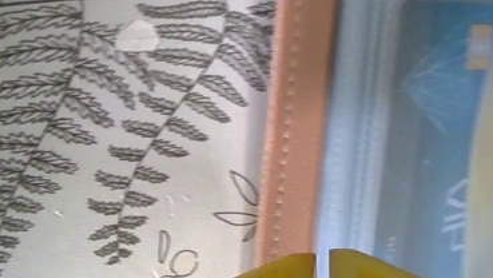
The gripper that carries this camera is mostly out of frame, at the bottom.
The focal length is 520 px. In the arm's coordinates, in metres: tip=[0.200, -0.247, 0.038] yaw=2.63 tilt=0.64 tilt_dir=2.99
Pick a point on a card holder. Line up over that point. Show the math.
Card holder: pixel (290, 99)
Where the gripper would land: (258, 223)
Error right in the image ~ 0.008 m
Error up in the image ~ 0.027 m
Image right, in the arm's axes = (cos(yaw), sin(yaw)) = (cos(2.63), sin(2.63)) = (-0.872, 0.490)
Image up, in the arm's axes = (-sin(yaw), cos(yaw)) = (-0.490, -0.872)
Move = error right * image right + error up * image up = 0.008 * (-0.872, 0.490) + 0.027 * (-0.490, -0.872) = (-0.020, -0.020) m
Target = tip + move = (0.200, -0.247) + (-0.020, -0.020) = (0.180, -0.267) m
Length of the move = sqrt((-0.020)**2 + (-0.020)**2) = 0.028 m
Lined up before moving (within 0.02 m)? 0.028 >= 0.02, so no
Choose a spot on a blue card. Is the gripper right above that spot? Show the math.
Blue card: pixel (450, 126)
Where the gripper would land: (258, 223)
Error right in the image ~ 0.054 m
Error up in the image ~ 0.013 m
Image right, in the arm's axes = (cos(yaw), sin(yaw)) = (cos(2.63), sin(2.63)) = (-0.872, 0.490)
Image up, in the arm's axes = (-sin(yaw), cos(yaw)) = (-0.490, -0.872)
Move = error right * image right + error up * image up = 0.054 * (-0.872, 0.490) + 0.013 * (-0.490, -0.872) = (-0.053, 0.015) m
Target = tip + move = (0.200, -0.247) + (-0.053, 0.015) = (0.147, -0.232) m
Length of the move = sqrt((-0.053)**2 + 0.015**2) = 0.055 m
Lined up (within 0.02 m)? 0.055 >= 0.02, so no
